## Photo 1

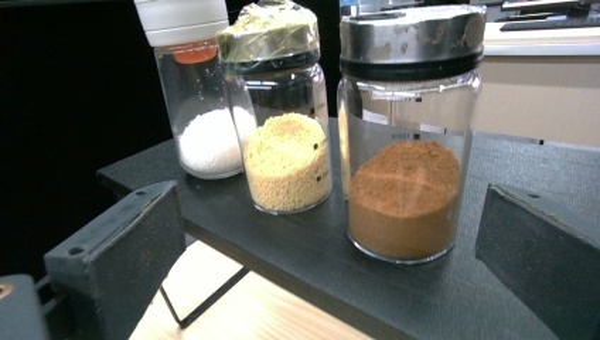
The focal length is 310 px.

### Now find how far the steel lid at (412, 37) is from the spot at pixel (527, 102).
59.7 inches

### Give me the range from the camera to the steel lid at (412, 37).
4.0 inches

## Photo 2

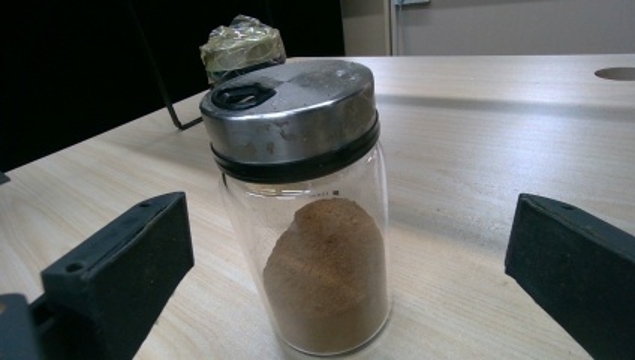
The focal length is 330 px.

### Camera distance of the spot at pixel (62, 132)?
34.2 inches

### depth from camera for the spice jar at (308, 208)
3.8 inches

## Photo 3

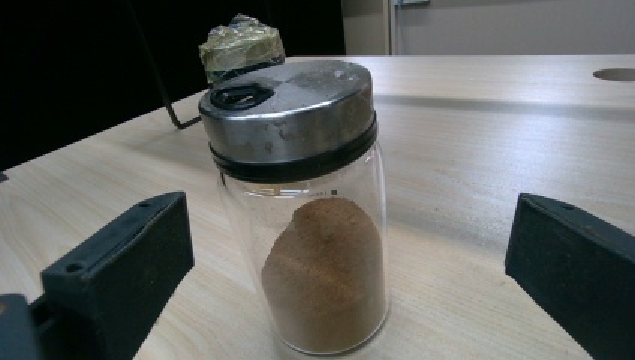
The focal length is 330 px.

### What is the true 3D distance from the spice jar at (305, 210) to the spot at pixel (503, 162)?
7.9 inches

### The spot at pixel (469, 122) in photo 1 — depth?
4.8 inches

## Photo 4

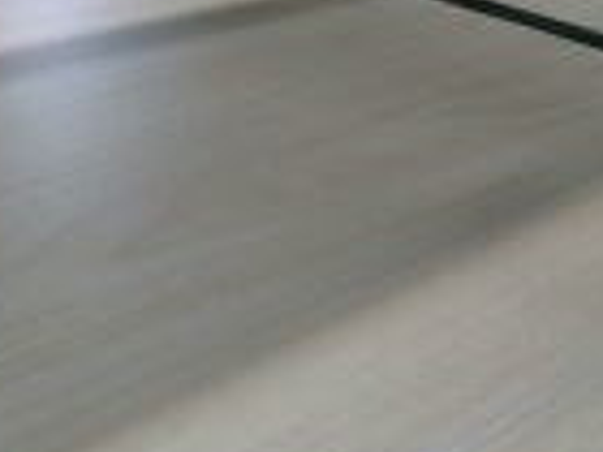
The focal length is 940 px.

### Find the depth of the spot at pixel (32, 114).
13.0 inches

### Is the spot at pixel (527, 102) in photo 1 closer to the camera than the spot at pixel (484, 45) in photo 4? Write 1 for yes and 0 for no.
0

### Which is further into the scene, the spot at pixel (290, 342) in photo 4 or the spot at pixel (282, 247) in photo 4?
The spot at pixel (282, 247) in photo 4

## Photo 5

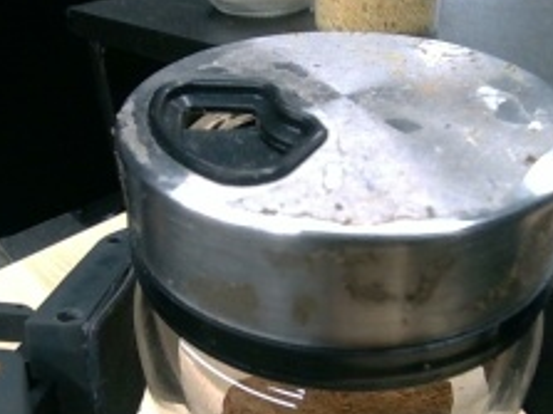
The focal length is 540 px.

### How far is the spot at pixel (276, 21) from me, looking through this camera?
11.0 inches

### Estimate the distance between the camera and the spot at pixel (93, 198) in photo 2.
11.4 inches

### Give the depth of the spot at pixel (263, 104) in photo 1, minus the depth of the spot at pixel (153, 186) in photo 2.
-5.1 inches

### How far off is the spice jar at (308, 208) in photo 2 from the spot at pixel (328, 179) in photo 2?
0.5 inches

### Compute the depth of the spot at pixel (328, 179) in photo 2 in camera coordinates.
3.6 inches

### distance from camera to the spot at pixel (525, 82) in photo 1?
49.6 inches

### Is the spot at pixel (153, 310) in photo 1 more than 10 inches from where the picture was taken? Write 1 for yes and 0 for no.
1

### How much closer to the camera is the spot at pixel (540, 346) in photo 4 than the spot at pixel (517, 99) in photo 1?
42.2 inches

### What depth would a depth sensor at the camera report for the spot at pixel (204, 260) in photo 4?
9.9 inches

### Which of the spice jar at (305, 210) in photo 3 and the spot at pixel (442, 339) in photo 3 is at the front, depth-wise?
The spice jar at (305, 210) in photo 3

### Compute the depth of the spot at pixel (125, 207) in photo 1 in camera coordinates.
3.0 inches

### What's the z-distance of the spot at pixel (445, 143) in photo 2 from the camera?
10.9 inches

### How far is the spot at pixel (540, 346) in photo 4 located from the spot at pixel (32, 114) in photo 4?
7.7 inches

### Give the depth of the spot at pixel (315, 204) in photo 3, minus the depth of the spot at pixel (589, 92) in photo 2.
-8.7 inches

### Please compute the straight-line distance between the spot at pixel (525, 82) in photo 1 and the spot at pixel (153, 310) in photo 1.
59.7 inches

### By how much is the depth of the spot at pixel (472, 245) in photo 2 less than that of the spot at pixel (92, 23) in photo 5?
5.7 inches

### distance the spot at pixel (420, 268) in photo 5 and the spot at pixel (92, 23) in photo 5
12.5 inches

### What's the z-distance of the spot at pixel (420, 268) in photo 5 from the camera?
2.0 inches

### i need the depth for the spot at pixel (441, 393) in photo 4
8.3 inches

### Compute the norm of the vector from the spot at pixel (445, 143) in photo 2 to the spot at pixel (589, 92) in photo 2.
6.8 inches

